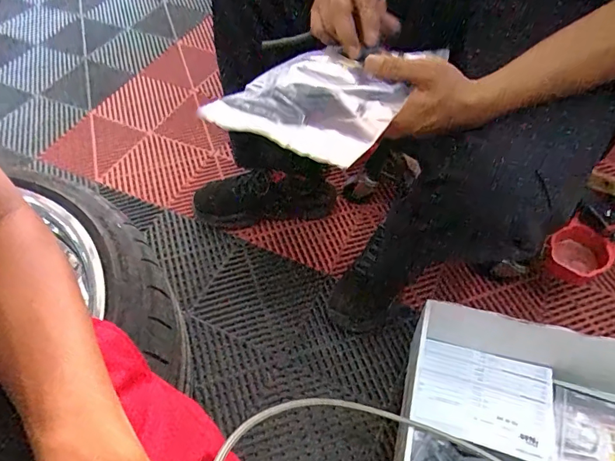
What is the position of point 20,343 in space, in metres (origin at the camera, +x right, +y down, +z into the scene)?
(-0.175, 0.069, 0.285)

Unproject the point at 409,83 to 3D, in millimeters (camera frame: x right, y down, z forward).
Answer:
(94, -136, 432)

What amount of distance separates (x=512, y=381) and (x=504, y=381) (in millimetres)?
13

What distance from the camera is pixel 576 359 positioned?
0.740 metres

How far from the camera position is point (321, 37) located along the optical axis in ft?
1.764

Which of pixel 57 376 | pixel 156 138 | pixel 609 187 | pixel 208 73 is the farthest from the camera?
pixel 208 73

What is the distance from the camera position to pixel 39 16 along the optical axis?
1.644m

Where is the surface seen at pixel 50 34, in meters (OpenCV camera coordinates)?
(-0.858, -0.653, 1.560)

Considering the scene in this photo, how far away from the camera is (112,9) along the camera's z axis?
169.6cm

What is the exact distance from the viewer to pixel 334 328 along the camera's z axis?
33.53 inches

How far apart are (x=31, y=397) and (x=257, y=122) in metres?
0.261

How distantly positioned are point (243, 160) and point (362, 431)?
579 millimetres

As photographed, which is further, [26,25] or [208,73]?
[26,25]

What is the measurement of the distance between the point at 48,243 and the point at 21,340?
0.255ft

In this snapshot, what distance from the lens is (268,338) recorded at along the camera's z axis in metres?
0.845

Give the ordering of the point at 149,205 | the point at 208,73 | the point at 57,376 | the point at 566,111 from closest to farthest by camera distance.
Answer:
the point at 57,376 < the point at 566,111 < the point at 149,205 < the point at 208,73

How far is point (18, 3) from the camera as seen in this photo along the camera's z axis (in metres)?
1.715

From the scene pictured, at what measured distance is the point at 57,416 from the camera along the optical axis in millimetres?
257

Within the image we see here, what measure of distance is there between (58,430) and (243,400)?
557 mm

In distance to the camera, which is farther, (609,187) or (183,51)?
(183,51)

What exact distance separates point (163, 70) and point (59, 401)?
132.4 cm

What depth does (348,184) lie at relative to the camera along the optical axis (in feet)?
3.451

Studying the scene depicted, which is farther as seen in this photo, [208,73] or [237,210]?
[208,73]
